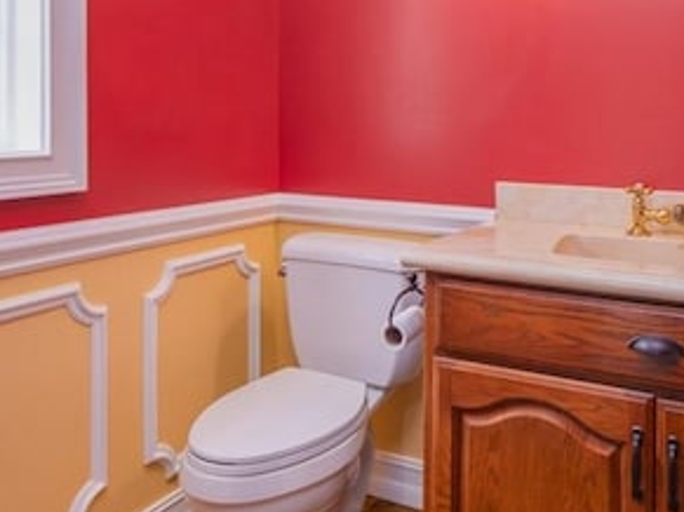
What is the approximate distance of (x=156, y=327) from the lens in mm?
1902

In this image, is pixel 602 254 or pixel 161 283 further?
pixel 161 283

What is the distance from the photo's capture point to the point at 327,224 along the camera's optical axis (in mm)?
2173

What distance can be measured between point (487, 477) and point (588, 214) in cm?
74

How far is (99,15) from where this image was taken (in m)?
1.63

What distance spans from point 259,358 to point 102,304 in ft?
2.09

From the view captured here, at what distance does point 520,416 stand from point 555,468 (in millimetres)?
111

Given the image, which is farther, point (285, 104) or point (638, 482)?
point (285, 104)

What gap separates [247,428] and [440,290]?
1.83 ft

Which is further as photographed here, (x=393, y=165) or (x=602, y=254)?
(x=393, y=165)

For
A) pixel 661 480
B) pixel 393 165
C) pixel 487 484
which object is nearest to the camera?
pixel 661 480

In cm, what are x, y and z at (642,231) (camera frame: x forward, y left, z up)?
(159, -76, 6)

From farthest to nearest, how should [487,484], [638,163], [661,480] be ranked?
[638,163] → [487,484] → [661,480]

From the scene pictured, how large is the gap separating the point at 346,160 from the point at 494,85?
21.7 inches

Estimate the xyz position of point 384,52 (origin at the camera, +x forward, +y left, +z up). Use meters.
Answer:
(1.98, -0.13, 0.64)

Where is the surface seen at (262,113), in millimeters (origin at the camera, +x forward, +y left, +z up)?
(2166, 255, 475)

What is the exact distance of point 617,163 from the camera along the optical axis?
5.49ft

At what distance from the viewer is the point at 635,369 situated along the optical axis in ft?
3.86

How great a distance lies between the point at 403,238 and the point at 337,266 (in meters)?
0.28

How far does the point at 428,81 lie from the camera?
1.92 meters

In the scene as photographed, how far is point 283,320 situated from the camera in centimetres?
231

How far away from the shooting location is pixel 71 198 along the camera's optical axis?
65.0 inches

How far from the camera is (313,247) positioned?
6.24 ft
